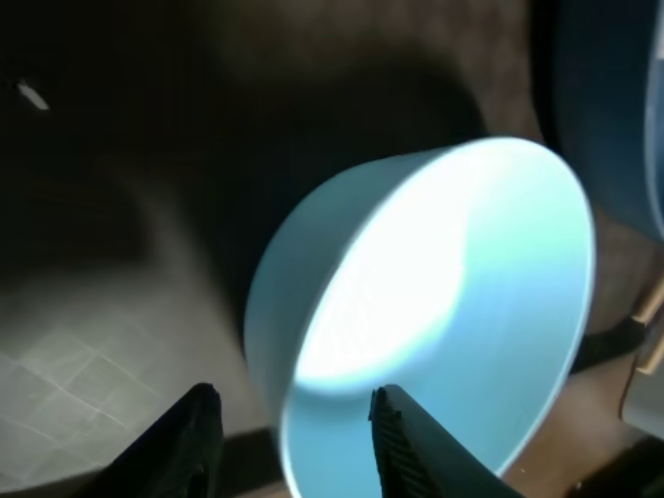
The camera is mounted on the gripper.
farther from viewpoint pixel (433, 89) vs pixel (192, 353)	pixel (433, 89)
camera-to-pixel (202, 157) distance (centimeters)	12
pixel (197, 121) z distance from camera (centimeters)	11
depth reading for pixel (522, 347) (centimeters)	17
